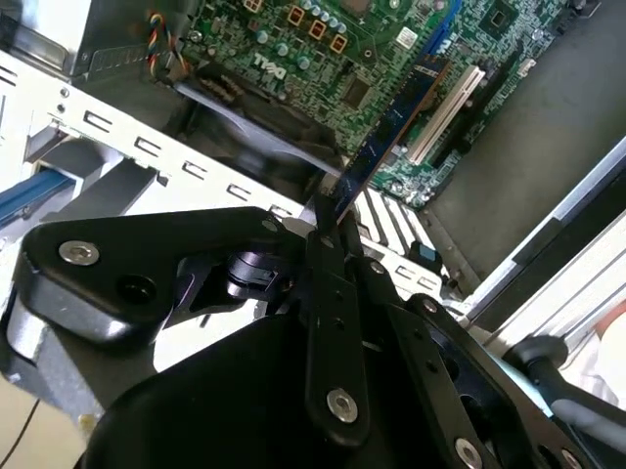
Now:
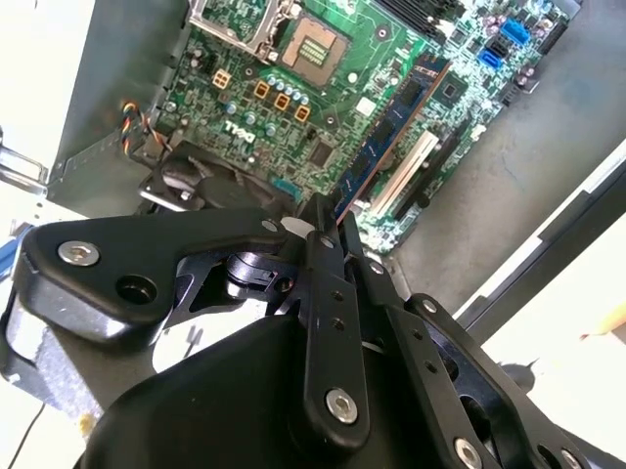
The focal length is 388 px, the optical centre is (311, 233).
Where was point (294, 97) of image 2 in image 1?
[331, 24]
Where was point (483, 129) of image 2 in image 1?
[533, 63]
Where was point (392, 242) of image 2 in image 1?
[428, 194]
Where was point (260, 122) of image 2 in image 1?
[292, 55]
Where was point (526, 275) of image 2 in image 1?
[610, 190]
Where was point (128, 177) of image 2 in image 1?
[154, 98]
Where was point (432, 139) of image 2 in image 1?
[478, 73]
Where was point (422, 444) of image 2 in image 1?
on the gripper
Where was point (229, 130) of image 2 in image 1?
[258, 64]
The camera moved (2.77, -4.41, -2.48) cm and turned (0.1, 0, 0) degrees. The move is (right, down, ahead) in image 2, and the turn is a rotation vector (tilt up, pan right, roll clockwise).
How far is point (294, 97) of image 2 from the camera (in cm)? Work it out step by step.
In image 1: (331, 24)
Lens distortion: small
With the camera's turn undone = (331, 24) rotated by (-0.1, 0, 0) degrees = (331, 25)
Parallax in y = 25 - 97 = -72 px
Pixels from centre = 25 - 233 = -208 px
Depth = (focal length * move down - pixels from centre * move ahead) / parallax = (388 * (-4.41) - (-208) * (-2.48)) / (-72) = (-1711.08 - 515.84) / (-72) = -2226.92 / (-72) = 30.9 cm
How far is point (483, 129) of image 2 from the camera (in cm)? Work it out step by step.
In image 1: (533, 63)
Lens distortion: small
With the camera's turn undone = (533, 63) rotated by (-0.1, 0, 0) degrees = (533, 64)
Parallax in y = 64 - 129 = -65 px
Pixels from centre = 64 - 233 = -169 px
Depth = (focal length * move down - pixels from centre * move ahead) / parallax = (388 * (-4.41) - (-169) * (-2.48)) / (-65) = (-1711.08 - 419.12) / (-65) = -2130.2 / (-65) = 32.8 cm
